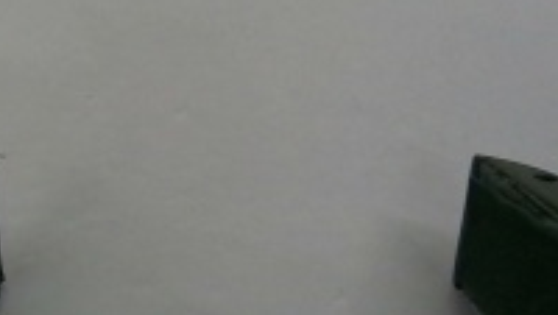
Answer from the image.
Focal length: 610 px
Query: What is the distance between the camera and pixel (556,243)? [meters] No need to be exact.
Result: 0.08
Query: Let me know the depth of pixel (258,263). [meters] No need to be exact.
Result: 0.11
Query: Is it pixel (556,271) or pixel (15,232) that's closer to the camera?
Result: pixel (556,271)
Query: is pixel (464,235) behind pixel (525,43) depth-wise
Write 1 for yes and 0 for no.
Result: 0
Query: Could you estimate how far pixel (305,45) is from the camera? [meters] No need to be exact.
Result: 0.13
